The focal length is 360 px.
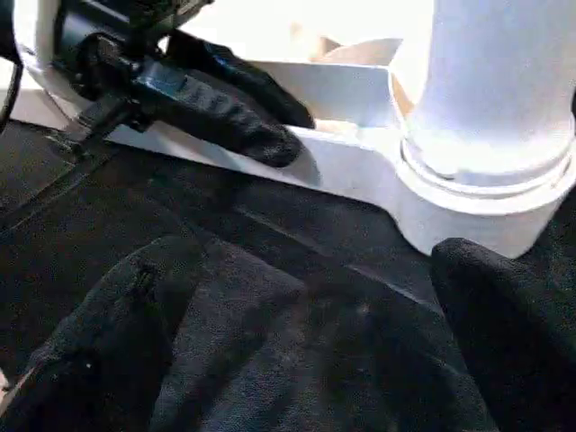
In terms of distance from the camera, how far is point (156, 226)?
0.233 metres

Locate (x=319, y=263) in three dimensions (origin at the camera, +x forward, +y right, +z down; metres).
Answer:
(0.194, 0.017, 0.024)

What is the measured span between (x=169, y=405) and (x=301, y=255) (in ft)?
0.321

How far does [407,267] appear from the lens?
18.3cm

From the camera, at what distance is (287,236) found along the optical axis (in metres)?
0.209

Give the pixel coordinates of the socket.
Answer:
[468, 217]

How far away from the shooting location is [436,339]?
0.524 feet

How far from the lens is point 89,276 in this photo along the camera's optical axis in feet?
0.712

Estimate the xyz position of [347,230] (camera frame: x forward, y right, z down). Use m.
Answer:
(0.204, 0.034, 0.007)

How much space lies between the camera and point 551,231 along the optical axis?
0.593 ft

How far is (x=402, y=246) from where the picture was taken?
192 millimetres

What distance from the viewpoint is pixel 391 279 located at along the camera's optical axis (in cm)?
18.1
